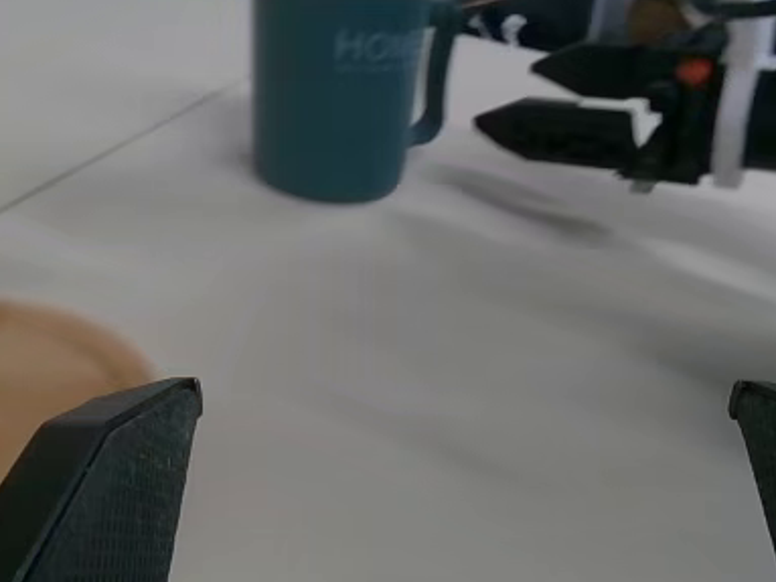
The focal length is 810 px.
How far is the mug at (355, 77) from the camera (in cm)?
36.6
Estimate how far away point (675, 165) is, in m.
0.358
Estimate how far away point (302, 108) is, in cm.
35.2
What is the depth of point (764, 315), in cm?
34.8
